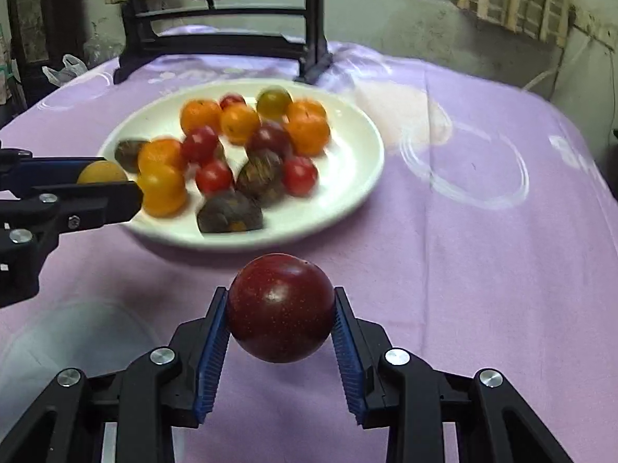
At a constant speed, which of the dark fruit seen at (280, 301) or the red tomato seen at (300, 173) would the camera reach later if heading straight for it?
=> the red tomato
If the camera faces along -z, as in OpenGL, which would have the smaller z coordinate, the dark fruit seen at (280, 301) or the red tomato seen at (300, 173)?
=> the red tomato
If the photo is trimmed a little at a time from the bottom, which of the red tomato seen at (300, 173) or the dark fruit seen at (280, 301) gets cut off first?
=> the dark fruit
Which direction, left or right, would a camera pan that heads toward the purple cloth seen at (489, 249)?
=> right
